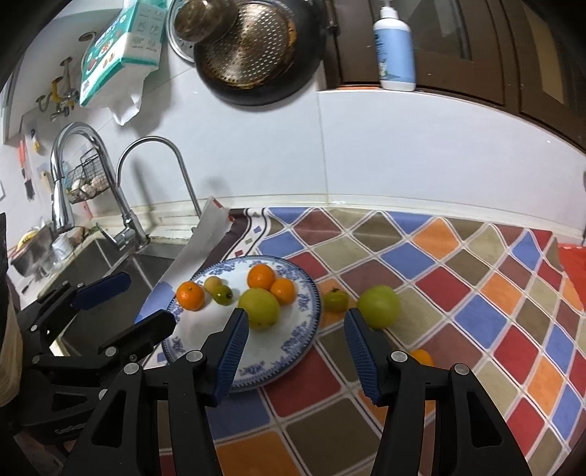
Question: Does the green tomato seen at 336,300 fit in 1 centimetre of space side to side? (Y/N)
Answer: N

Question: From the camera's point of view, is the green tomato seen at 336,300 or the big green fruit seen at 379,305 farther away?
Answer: green tomato

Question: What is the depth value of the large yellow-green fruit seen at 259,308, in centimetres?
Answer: 24.1

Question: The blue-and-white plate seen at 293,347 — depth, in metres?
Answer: 0.229

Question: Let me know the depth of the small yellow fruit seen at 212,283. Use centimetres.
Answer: 31.2

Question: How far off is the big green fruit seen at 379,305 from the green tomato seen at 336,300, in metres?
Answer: 0.056

